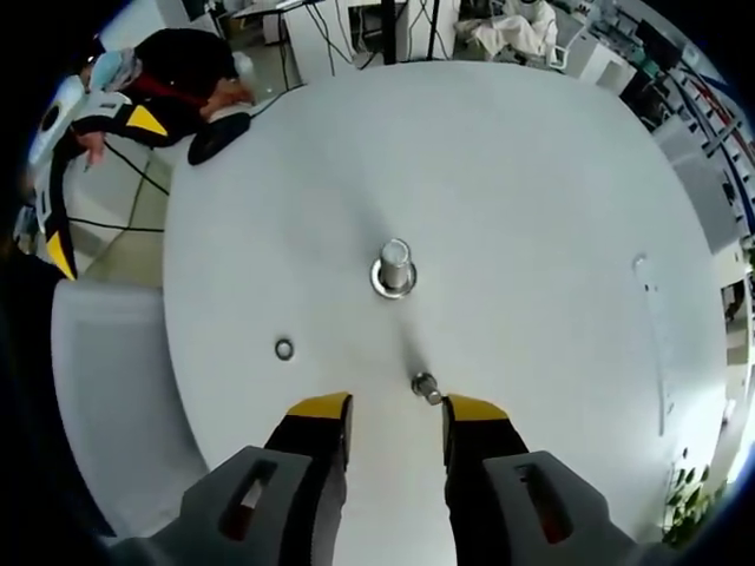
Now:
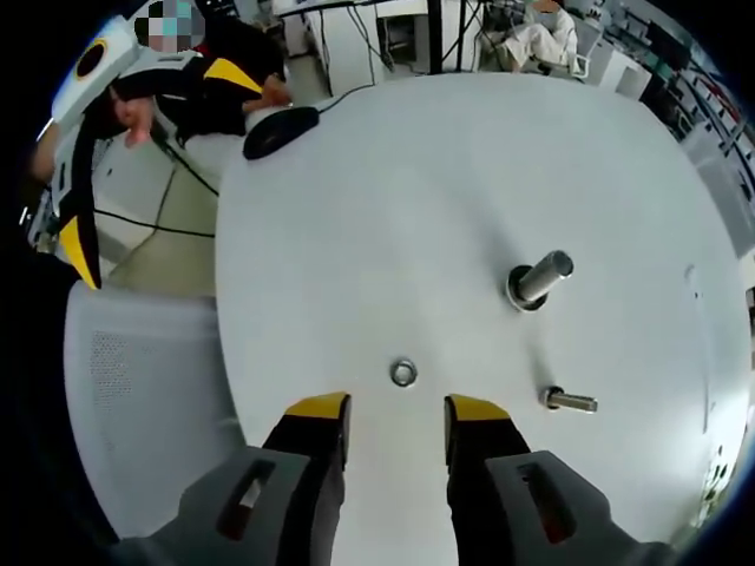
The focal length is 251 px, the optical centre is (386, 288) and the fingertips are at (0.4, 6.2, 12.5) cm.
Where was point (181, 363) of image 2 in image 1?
[133, 346]
